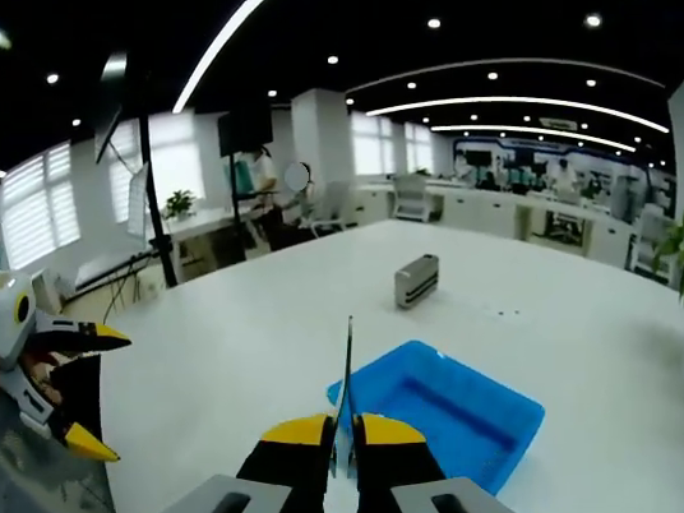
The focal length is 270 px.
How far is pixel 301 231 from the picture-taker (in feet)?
7.791

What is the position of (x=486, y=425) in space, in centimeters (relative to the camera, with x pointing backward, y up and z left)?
(-19.8, -16.1, -14.4)

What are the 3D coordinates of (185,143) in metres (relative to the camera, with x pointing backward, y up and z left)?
(-3.568, 1.895, 2.492)

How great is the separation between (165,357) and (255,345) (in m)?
0.161

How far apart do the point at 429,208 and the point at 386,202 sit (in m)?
0.570

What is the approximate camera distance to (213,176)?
13.175 ft

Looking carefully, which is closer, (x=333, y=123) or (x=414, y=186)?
(x=414, y=186)

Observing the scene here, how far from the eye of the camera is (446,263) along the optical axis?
0.640 m

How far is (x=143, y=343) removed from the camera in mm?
381

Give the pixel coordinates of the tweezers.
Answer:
(347, 366)

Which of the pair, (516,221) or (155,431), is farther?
(516,221)

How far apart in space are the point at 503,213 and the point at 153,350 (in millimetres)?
2642

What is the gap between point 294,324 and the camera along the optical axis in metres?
0.426

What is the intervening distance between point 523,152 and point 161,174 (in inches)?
257.28

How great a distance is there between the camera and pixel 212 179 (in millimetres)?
4012

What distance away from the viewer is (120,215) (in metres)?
3.056

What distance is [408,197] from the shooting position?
2931mm

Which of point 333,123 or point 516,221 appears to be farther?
point 333,123
